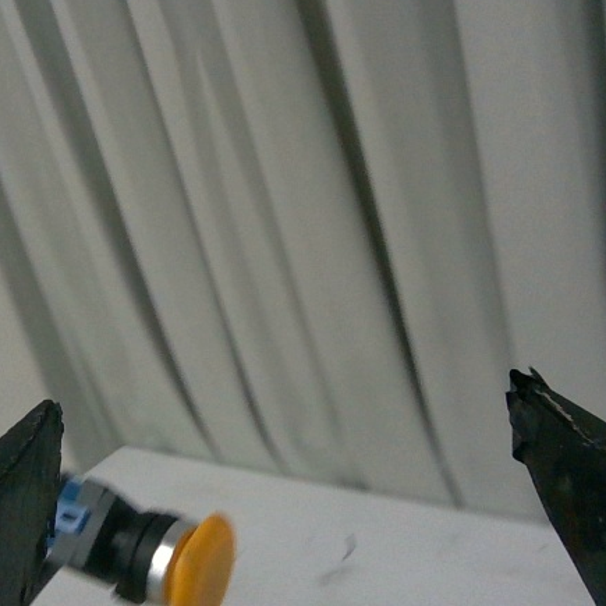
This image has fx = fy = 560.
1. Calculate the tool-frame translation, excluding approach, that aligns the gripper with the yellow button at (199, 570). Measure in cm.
left by 1.6 centimeters; down by 12.4 centimeters
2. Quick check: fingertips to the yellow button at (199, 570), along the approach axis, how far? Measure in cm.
4.6 centimeters
